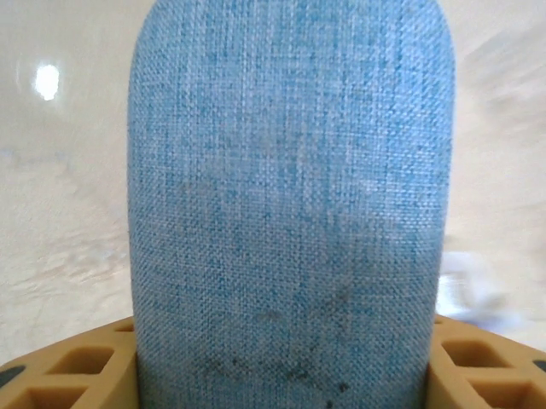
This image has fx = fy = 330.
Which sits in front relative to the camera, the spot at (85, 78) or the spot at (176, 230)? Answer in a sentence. Comparing how far the spot at (85, 78) and the spot at (176, 230) are from the camera, the nearer is the spot at (176, 230).
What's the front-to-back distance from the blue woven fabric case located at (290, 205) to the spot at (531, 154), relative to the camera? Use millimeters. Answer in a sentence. The offset in depth of the spot at (531, 154) relative to the blue woven fabric case located at (290, 205) is 185 mm.
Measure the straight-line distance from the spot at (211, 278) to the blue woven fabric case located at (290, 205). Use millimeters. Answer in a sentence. Between the spot at (211, 278) and the blue woven fabric case located at (290, 205), the distance is 20 mm.
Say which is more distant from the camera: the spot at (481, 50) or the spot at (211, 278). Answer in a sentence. Between the spot at (481, 50) and the spot at (211, 278), the object deeper in the scene is the spot at (481, 50).
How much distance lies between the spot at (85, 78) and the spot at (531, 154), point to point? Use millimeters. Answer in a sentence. As the crow flies, the spot at (85, 78) to the spot at (531, 154) is 320 mm.
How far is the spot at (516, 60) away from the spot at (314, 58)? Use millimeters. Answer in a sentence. Taking depth into account, the spot at (516, 60) and the spot at (314, 58) are 278 mm apart.
